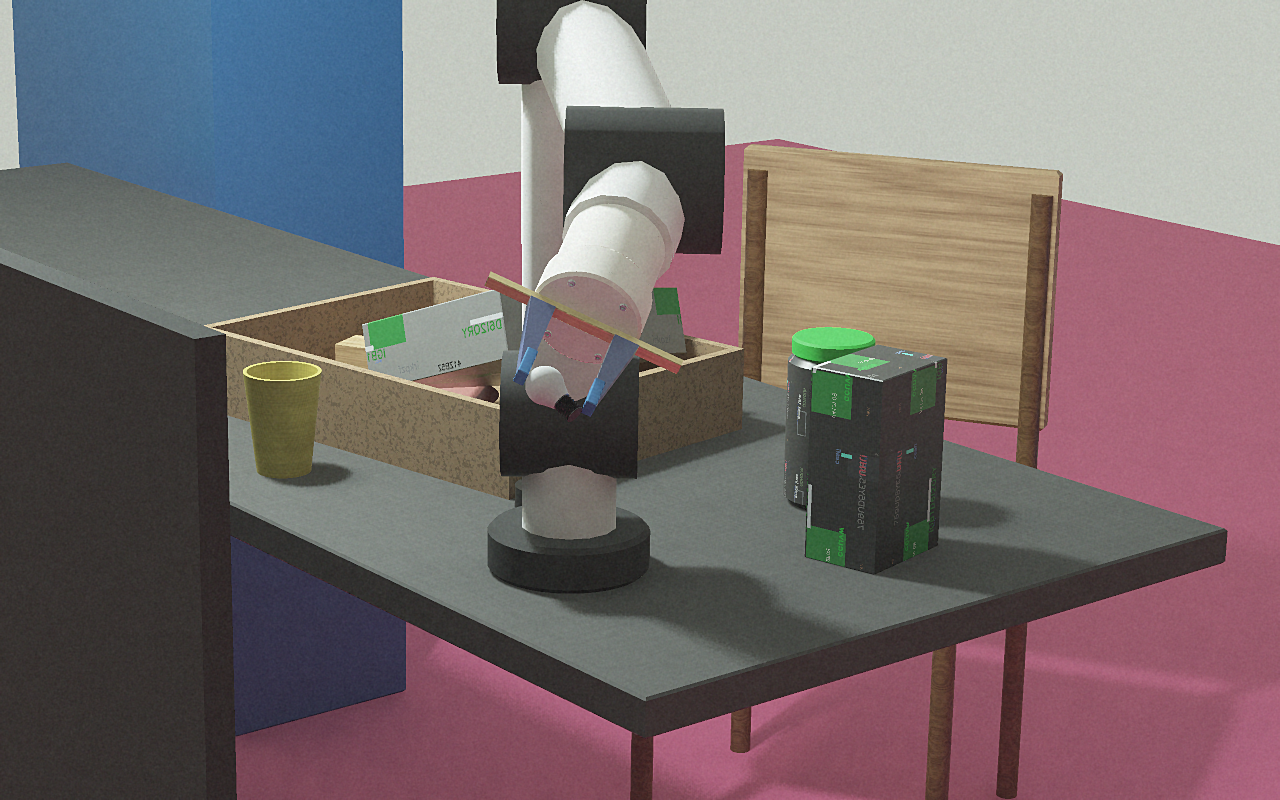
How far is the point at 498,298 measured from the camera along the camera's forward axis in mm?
2203

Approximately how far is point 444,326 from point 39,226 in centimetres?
109.0

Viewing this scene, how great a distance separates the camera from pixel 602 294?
5.155 ft

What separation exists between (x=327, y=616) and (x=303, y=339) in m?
1.306

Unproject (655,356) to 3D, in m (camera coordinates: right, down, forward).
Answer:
(0.009, -0.026, 1.584)

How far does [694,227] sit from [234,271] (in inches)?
54.26

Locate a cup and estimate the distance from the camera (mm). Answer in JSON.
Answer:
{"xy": [282, 416], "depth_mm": 2182}

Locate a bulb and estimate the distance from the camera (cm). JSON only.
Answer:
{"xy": [551, 392], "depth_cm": 152.4}

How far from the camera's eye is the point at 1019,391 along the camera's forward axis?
3.390 meters

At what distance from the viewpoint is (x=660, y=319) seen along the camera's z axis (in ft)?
7.729

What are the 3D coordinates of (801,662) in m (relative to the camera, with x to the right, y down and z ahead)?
(0.113, 0.183, 1.833)

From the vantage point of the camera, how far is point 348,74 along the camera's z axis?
3.553 meters

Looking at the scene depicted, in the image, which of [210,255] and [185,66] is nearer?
[210,255]

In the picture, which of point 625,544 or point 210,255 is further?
point 210,255

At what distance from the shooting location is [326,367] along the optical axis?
2.280 metres

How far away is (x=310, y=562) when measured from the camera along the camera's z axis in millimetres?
2053

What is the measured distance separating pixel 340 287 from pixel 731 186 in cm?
489.5

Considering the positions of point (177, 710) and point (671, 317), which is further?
point (671, 317)

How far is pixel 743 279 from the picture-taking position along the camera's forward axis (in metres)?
3.495
